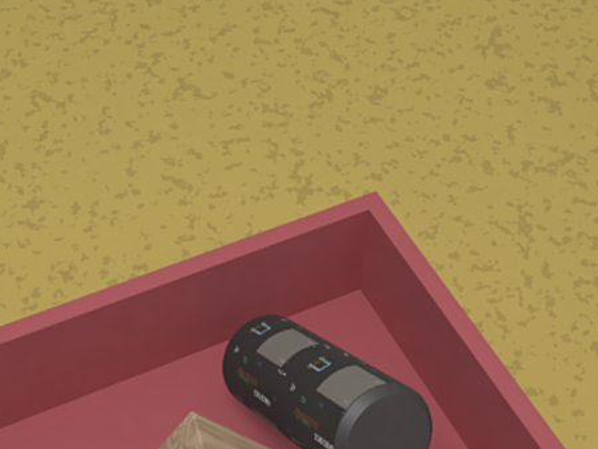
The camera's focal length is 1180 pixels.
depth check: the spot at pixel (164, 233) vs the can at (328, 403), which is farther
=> The spot at pixel (164, 233).
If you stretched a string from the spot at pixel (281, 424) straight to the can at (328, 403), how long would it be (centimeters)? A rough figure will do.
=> 5 cm.
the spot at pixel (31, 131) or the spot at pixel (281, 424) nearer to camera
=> The spot at pixel (281, 424).
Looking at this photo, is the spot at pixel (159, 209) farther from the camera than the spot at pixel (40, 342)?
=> Yes.
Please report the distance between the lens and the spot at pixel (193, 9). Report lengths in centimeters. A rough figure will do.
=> 89 cm.
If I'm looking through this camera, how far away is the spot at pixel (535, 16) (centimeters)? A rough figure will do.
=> 89 cm.
